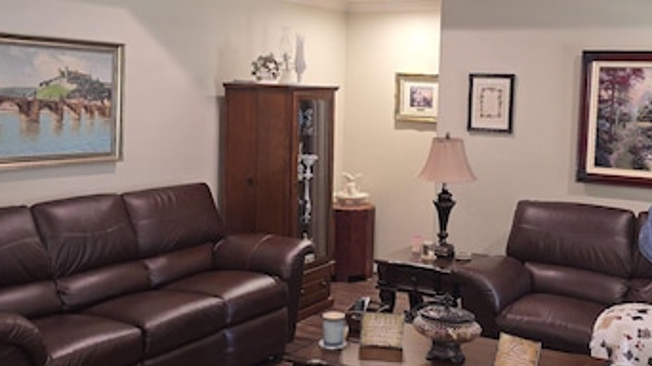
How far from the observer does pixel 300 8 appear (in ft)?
21.7

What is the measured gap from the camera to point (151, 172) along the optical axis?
541cm

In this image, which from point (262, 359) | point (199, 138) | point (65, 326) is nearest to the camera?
point (65, 326)

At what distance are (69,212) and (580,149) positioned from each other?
10.3 feet

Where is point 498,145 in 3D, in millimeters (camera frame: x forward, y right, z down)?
(5488, 1208, -259)

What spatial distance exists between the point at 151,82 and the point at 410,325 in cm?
250

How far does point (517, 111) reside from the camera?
5379mm

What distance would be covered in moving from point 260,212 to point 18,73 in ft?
6.22

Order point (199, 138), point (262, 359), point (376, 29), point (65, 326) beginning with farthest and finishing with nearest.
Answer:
point (376, 29) → point (199, 138) → point (262, 359) → point (65, 326)

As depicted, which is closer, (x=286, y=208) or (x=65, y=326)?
(x=65, y=326)

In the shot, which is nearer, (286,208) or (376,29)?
(286,208)

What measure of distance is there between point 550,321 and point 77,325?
2.36 m

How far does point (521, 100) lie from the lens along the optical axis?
211 inches

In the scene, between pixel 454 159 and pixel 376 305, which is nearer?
pixel 376 305

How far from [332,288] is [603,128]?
265 cm

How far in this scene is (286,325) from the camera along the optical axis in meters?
4.95

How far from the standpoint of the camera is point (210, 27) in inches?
226

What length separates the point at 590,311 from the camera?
427 centimetres

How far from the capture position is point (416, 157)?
693cm

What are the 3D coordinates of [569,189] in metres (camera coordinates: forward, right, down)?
(5.22, 1.63, 0.05)

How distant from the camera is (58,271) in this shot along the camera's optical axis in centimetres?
436

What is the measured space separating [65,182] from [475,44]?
283 centimetres

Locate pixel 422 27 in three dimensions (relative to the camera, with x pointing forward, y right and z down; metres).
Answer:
(6.84, 0.84, -1.35)
